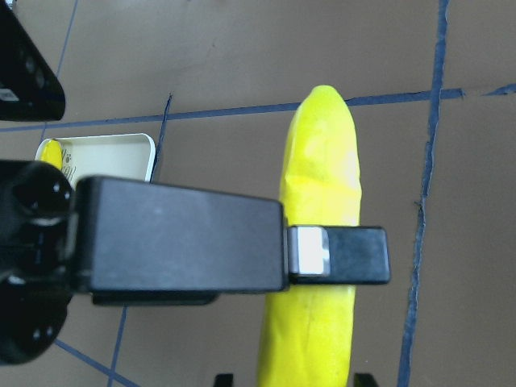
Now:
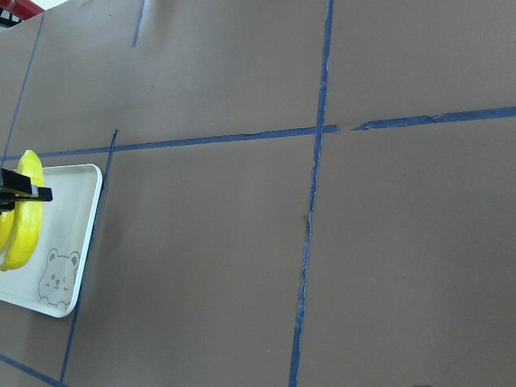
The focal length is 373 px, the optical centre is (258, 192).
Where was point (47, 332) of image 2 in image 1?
[96, 315]
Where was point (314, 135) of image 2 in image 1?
[428, 102]
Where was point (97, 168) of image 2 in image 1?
[150, 138]
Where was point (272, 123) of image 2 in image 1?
[370, 87]
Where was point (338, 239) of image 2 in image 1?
[464, 233]
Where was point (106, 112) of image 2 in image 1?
[158, 75]
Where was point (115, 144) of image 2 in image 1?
[169, 112]
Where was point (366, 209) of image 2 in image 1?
[505, 196]
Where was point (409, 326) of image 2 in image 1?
out of view
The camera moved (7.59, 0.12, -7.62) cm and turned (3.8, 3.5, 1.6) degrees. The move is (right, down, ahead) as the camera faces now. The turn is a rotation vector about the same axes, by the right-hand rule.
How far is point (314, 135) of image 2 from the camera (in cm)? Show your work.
Same point in image 1: (428, 102)
Lens distortion: small
Without the rotation = (428, 102) rotated by (-3.8, -3.5, -1.6) degrees = (397, 126)
Shift in x = 397 - 314 = 83 px
Pixels from centre = 397 - 258 = 139 px
Depth = (focal length * move right - pixels from centre * move ahead) / shift = (373 * 7.59 - 139 * (-7.62)) / 83 = (2831.07 - (-1059.18)) / 83 = 3890.25 / 83 = 46.9 cm
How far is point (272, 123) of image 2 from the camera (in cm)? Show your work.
Same point in image 1: (370, 87)
Lens distortion: small
Without the rotation = (370, 87) rotated by (-3.8, -3.5, -1.6) degrees = (341, 112)
Shift in x = 341 - 272 = 69 px
Pixels from centre = 341 - 258 = 83 px
Depth = (focal length * move right - pixels from centre * move ahead) / shift = (373 * 7.59 - 83 * (-7.62)) / 69 = (2831.07 - (-632.46)) / 69 = 3463.53 / 69 = 50.2 cm
